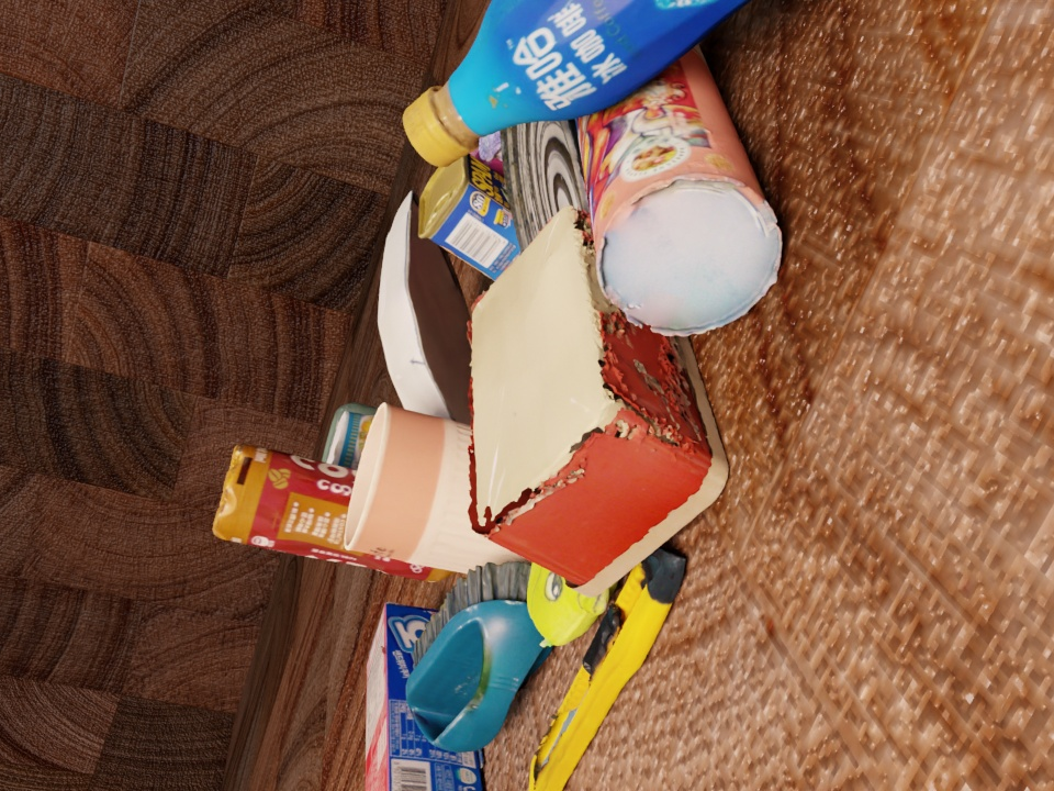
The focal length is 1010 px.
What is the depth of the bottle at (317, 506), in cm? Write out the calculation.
Edge pixels: (213, 523), (453, 573)
Actual size ~ 14.9 cm
Apparent size = sqrt((453 - 213)**2 + (573 - 523)**2) = 245 px
Distance = focal length * actual size / apparent size = 1010 * 14.9 / 245 = 61.4 cm
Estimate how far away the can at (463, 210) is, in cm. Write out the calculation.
Edge pixels: (421, 192), (520, 250)
Actual size ~ 8.5 cm
Apparent size = sqrt((520 - 421)**2 + (250 - 192)**2) = 115 px
Distance = focal length * actual size / apparent size = 1010 * 8.5 / 115 = 74.7 cm
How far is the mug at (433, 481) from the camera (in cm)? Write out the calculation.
Edge pixels: (348, 550), (508, 550)
Actual size ~ 9.1 cm
Apparent size = 508 - 348 = 160 px
Distance = focal length * actual size / apparent size = 1010 * 9.1 / 160 = 57.4 cm
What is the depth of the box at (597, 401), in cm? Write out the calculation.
Edge pixels: (582, 211), (582, 593)
Actual size ~ 16.3 cm
Apparent size = 593 - 211 = 382 px
Distance = focal length * actual size / apparent size = 1010 * 16.3 / 382 = 43.1 cm
